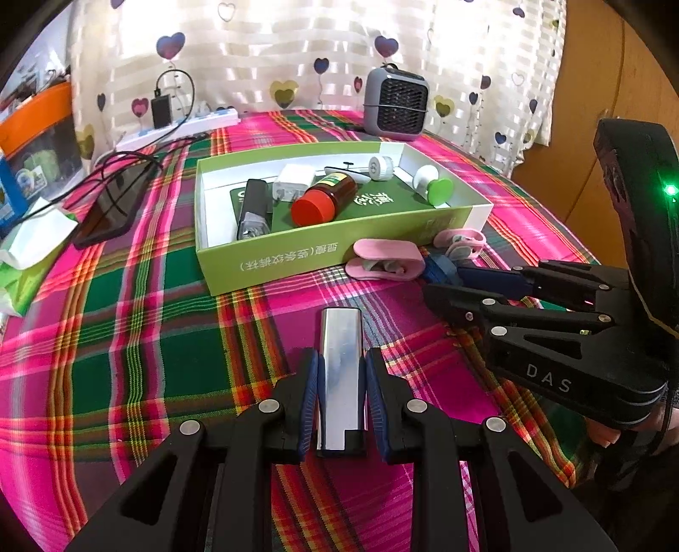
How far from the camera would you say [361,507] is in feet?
0.267

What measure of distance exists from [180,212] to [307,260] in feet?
0.459

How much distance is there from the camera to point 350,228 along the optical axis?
0.492 ft

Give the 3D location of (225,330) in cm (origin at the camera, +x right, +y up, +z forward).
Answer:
(-6.1, -2.2, 13.1)

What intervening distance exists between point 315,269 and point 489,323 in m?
0.108

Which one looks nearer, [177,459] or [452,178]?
[177,459]

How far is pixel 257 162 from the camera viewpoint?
22.6 centimetres

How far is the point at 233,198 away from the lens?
212 mm

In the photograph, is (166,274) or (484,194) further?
(484,194)

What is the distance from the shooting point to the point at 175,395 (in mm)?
102

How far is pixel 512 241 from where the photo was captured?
229mm

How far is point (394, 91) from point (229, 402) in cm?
45.3

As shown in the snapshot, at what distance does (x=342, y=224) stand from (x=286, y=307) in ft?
0.186

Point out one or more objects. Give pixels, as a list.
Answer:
- brown wooden wall (594, 85)

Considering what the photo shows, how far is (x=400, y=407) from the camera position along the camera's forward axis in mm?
77

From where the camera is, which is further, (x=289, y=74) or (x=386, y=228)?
(x=289, y=74)

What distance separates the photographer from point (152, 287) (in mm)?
142

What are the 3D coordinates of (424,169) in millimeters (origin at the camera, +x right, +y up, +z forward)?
(86, 120, 235)
